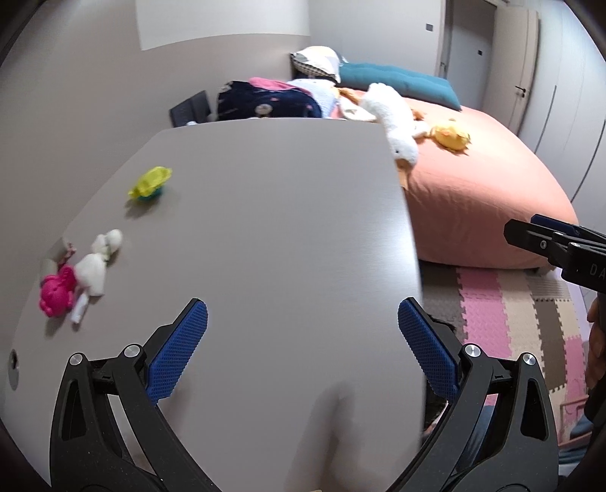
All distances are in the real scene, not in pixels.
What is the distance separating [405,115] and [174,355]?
3.804ft

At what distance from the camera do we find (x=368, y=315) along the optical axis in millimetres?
156

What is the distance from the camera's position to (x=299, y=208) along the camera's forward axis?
22.9 centimetres

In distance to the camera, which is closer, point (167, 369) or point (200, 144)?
point (167, 369)

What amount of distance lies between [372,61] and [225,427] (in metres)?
3.069

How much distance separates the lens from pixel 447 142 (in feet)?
2.954

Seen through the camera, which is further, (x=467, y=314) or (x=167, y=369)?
(x=467, y=314)

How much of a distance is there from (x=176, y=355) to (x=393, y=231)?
0.641 ft

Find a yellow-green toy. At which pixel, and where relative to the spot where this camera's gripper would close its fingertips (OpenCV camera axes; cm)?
[150,182], offset (-18.9, -10.6, 10.6)

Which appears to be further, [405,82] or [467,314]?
[405,82]

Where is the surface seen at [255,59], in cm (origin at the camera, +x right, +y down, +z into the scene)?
(-22.6, -83.0, 81.5)

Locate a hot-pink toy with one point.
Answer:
(57, 291)

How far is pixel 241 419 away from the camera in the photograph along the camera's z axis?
4.35 inches

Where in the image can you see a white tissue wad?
[96,265]

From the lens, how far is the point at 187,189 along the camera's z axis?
10.32 inches

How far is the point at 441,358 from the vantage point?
66 mm

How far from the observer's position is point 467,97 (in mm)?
2749

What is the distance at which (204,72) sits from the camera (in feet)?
1.715

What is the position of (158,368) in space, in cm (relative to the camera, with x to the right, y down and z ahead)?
(-5.1, 4.4, 6.1)

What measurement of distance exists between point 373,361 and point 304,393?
49mm
